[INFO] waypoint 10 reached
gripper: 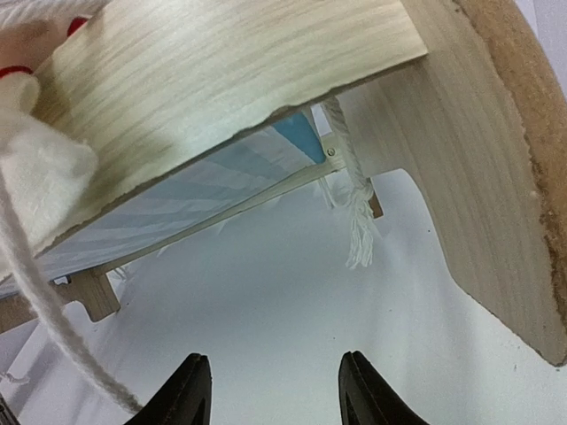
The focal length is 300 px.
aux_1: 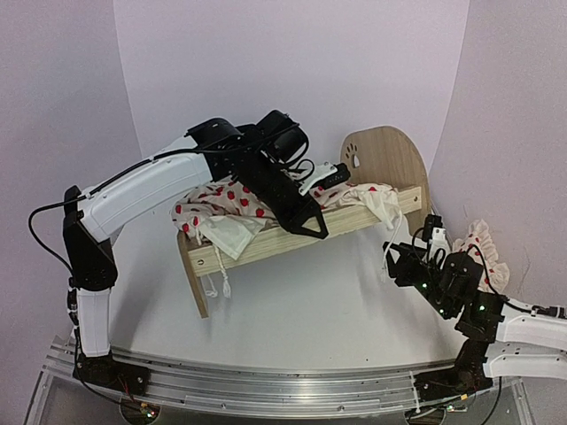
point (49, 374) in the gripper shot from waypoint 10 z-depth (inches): 16.8
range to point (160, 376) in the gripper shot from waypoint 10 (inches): 13.9
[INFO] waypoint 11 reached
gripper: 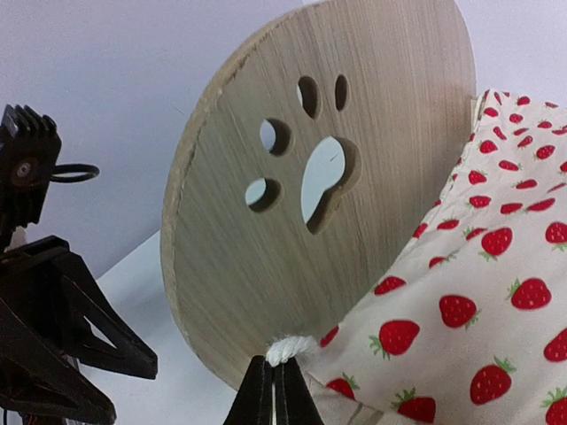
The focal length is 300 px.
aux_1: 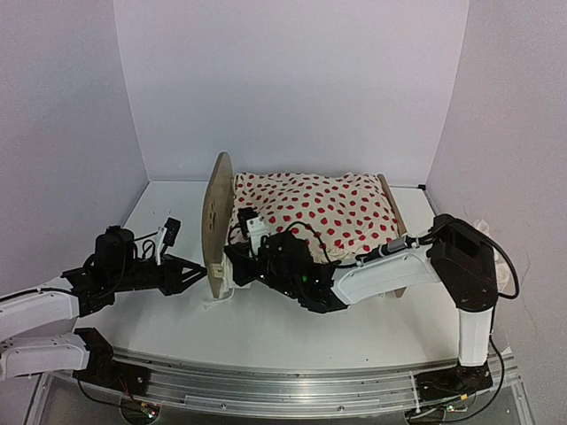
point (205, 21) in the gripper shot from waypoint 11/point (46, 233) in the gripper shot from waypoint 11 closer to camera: point (46, 233) in the gripper shot from waypoint 11
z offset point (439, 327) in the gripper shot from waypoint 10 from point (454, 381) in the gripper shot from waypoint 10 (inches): 2.0
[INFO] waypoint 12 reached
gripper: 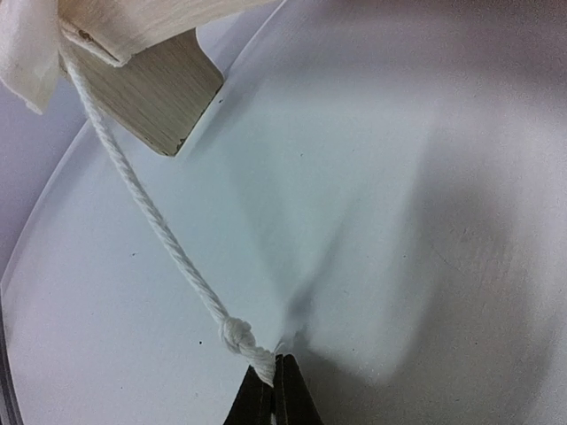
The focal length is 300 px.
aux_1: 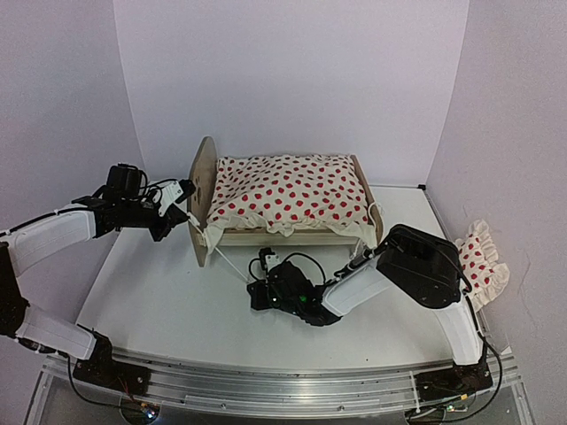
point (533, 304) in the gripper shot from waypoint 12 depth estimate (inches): 2.6
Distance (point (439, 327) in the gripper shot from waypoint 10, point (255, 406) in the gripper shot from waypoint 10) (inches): 8.3
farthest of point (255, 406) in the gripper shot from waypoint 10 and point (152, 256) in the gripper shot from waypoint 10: point (152, 256) in the gripper shot from waypoint 10
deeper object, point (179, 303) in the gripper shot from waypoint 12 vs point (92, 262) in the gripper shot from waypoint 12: point (92, 262) in the gripper shot from waypoint 12
